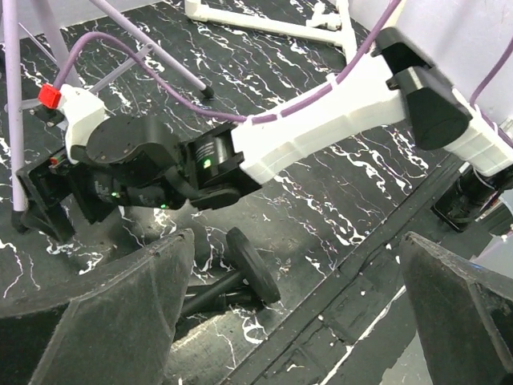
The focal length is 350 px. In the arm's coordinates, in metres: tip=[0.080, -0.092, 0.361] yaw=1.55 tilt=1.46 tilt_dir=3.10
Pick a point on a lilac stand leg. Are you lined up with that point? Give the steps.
Lilac stand leg: pixel (10, 23)
Spot straight below the gripper: (235, 357)
Error right in the picture: about -0.294 m
Error up in the picture: about 0.300 m
Picture right, in the arm's axes = (cos(yaw), sin(yaw)) = (cos(1.55), sin(1.55)) = (0.021, 1.000)
Picture up, in the arm's axes = (-sin(yaw), cos(yaw)) = (-1.000, 0.021)
Move = error right * picture right + error up * picture up = -0.294 * (0.021, 1.000) + 0.300 * (-1.000, 0.021) = (-0.306, -0.288) m
Goal = tip + move = (0.080, -0.092) + (-0.306, -0.288) = (-0.226, -0.380) m
Distance to move = sqrt((-0.306)^2 + (-0.288)^2) = 0.420 m
Lined up (within 0.02 m)? 0.420 >= 0.02, so no
